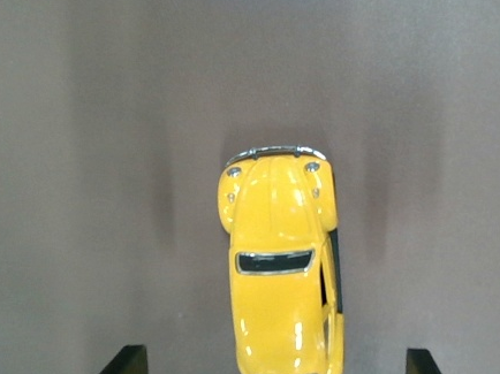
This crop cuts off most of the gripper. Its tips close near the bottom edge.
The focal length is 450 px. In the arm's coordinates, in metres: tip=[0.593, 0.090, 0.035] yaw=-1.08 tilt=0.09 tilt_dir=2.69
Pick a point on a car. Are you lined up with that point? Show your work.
Car: pixel (282, 289)
Going straight down, the gripper lands at: (281, 356)
Offset right in the picture ≈ 0.001 m
Offset up in the picture ≈ 0.027 m
Picture right, in the arm's axes = (cos(yaw), sin(yaw)) = (cos(-1.08), sin(-1.08)) = (0.471, -0.882)
Picture up, in the arm's axes = (-sin(yaw), cos(yaw)) = (0.882, 0.471)
Move = offset right · picture right + offset up · picture up = 0.001 · (0.471, -0.882) + 0.027 · (0.882, 0.471) = (0.024, 0.012) m
Target = tip + move = (0.593, 0.090) + (0.024, 0.012) = (0.617, 0.102) m
Length of the move = √(0.024² + 0.012²) = 0.027 m
Lined up (within 0.02 m)? 0.027 ≥ 0.02, so no
